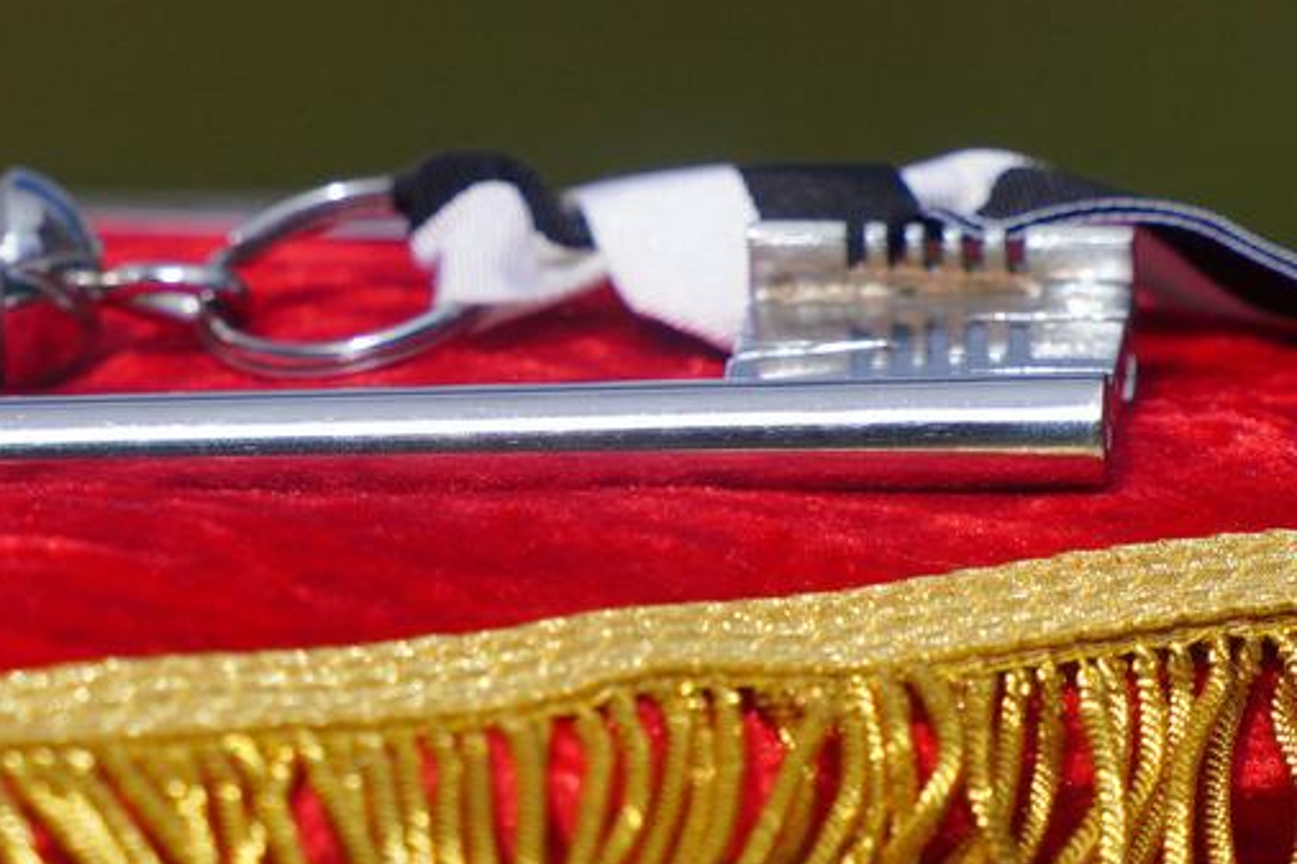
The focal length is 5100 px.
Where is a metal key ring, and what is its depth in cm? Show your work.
Location: (337, 349)
Edges: (219, 260), (472, 324)
Size in pixels = sqrt((472 - 219)^2 + (324 - 260)^2) = 261 px
Real size ≈ 3.6 cm
Distance from the camera = focal length * real size / size in pixels = 5100 * 3.6 / 261 = 70.3 cm
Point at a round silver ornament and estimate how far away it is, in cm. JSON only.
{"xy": [1, 280], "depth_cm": 68.7}
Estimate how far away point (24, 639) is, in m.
0.552
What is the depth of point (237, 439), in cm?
62.2
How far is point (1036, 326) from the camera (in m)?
0.655
